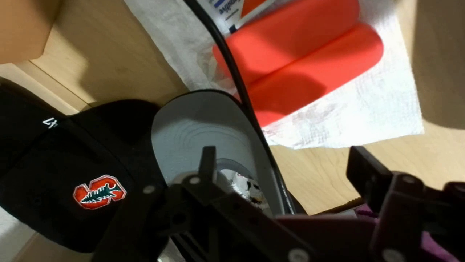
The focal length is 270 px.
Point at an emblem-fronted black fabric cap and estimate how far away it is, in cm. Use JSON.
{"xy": [76, 159], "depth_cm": 28.1}
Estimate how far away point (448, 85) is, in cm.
20.9
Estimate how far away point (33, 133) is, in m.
0.280
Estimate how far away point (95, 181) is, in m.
0.289
